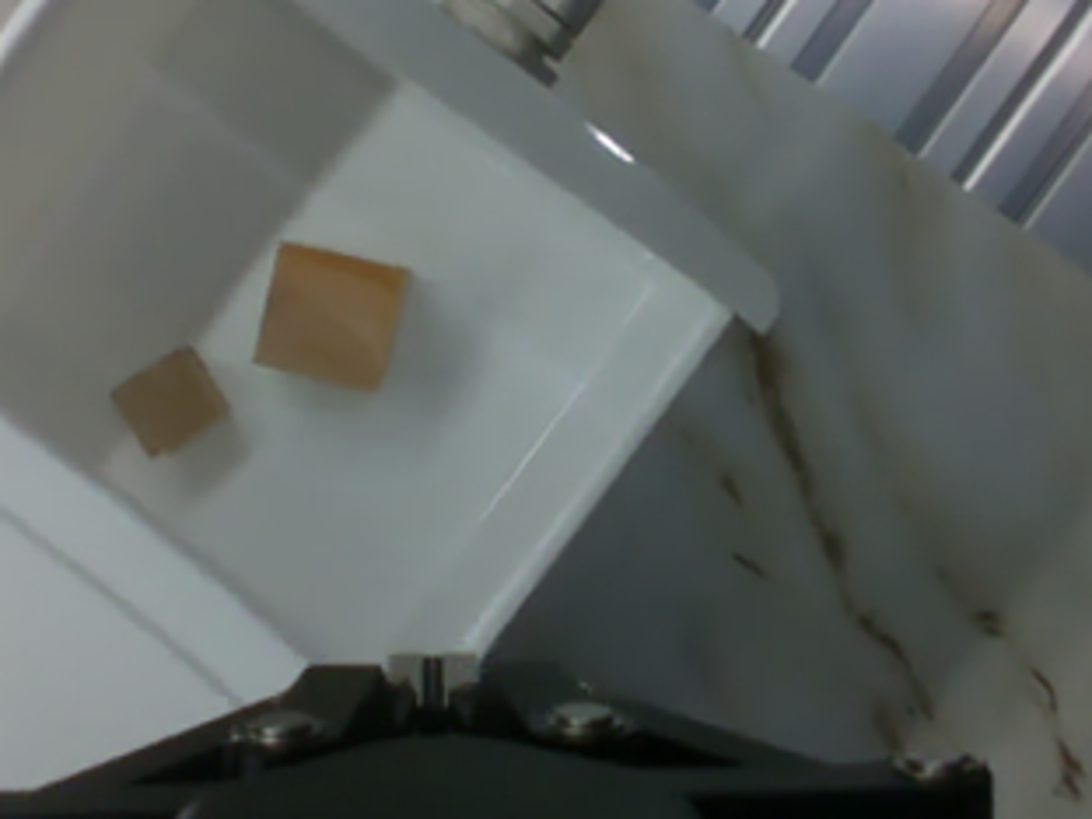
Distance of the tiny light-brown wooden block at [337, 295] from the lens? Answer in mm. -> 367mm
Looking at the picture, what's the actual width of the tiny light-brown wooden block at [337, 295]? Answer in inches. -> 1.2in
